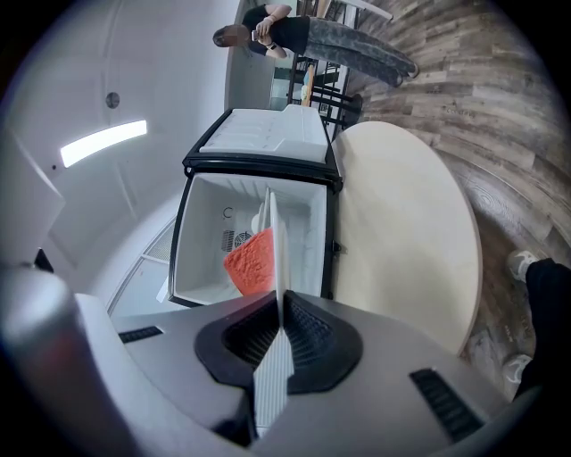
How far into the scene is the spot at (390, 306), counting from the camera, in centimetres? 16.5 centimetres
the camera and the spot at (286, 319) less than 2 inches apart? no
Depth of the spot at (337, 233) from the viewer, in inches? 15.4 inches
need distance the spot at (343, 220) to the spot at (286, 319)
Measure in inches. 12.9 inches
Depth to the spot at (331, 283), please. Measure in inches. 15.3 inches
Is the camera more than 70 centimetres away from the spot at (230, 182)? no
